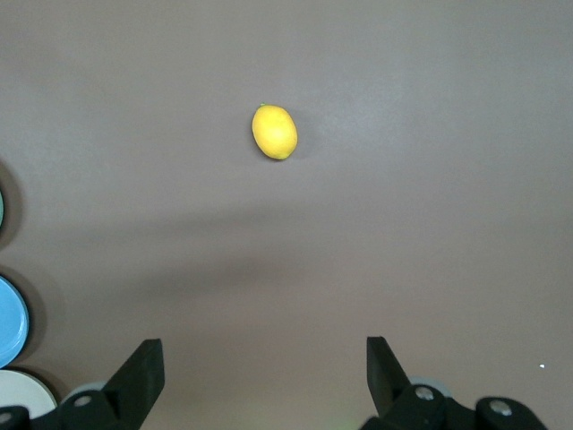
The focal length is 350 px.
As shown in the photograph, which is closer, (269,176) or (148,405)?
(148,405)

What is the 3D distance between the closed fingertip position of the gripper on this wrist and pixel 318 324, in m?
0.471

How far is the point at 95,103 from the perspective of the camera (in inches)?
21.52

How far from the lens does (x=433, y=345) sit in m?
0.621

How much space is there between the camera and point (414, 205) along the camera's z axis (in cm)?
57.6

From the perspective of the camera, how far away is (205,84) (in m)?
0.541

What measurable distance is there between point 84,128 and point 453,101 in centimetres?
59.1

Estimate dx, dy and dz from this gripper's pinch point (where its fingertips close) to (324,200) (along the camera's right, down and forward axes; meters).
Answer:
(0.070, -0.087, 0.412)

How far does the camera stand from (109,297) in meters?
0.601

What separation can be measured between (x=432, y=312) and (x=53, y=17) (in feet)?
2.576

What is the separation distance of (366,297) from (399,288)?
0.197 feet

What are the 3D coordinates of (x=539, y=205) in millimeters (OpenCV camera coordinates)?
(419, -18, 574)

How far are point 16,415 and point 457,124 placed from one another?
0.607m

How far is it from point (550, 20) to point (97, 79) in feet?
2.322

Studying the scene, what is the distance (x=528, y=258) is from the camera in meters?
0.591

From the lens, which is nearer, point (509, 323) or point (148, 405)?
point (148, 405)

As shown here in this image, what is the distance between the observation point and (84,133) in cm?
55.4

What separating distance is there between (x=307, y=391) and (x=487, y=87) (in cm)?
60.1

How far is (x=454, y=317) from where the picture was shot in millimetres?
612

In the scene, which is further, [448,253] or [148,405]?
[448,253]

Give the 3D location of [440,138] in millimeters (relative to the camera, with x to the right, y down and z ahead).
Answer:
(245, -126, 556)

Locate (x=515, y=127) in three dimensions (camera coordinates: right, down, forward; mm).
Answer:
(364, -143, 552)

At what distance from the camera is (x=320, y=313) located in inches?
23.94

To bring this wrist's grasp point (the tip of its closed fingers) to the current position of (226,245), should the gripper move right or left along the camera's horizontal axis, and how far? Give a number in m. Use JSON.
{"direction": "left", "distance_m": 0.096}

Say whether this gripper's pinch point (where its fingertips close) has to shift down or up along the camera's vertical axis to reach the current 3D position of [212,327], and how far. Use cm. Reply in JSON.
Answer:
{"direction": "down", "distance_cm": 13.7}
